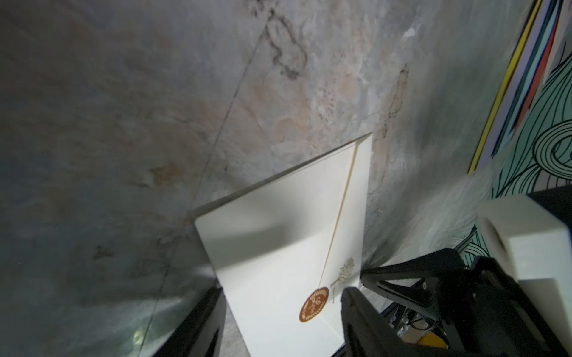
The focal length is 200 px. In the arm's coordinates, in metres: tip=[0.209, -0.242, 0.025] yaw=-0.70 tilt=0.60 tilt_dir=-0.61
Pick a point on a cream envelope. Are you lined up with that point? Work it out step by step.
Cream envelope: at (283, 238)
Going straight down, the gripper lands at: (262, 267)
Gap right in the image ≈ 0.014 m
Gap up in the image ≈ 0.013 m
Image right, in the arm's axes = (cos(yaw), sin(yaw)) = (cos(-0.70), sin(-0.70)) = (0.765, -0.644)
Image up, in the arm's axes = (-sin(yaw), cos(yaw)) = (0.644, 0.765)
Move = gap right × image right + gap up × image up = 0.014 × (0.765, -0.644) + 0.013 × (0.644, 0.765) = (0.019, 0.001) m
Goal = tip + move = (0.209, -0.242) + (0.019, 0.001) = (0.228, -0.241) m
Length of the move = √(0.019² + 0.001²) = 0.019 m
Lined up (within 0.02 m)? 0.019 < 0.02, so yes
